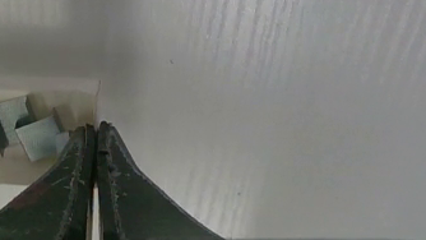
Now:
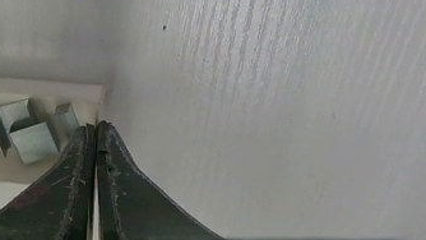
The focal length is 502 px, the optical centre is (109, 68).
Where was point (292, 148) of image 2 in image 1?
[135, 97]
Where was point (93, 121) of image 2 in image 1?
moved
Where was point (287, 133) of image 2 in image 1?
[126, 82]
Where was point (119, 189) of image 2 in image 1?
on the gripper
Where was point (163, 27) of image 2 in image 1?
out of view
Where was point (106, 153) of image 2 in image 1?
on the gripper
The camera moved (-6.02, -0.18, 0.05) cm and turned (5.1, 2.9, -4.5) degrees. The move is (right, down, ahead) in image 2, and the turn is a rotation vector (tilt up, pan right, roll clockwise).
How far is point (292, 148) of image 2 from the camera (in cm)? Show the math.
Same point in image 1: (135, 97)
Lens distortion: small
With the camera's turn undone = (135, 97) rotated by (-5.1, -2.9, 4.5) degrees = (106, 143)
Parallax in x = 106 − 292 = -186 px
Pixels from centre = 106 − 109 = -3 px
Depth = (focal length × move right − pixels from centre × move ahead) / parallax = (502 × (-6.02) − (-3) × 0.05) / (-186) = (-3022.04 − (-0.15)) / (-186) = -3021.89 / (-186) = 16.2 cm
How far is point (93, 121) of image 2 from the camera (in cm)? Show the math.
Same point in image 1: it moved, so can't triangulate
Depth by eye ≈ 15.3 cm
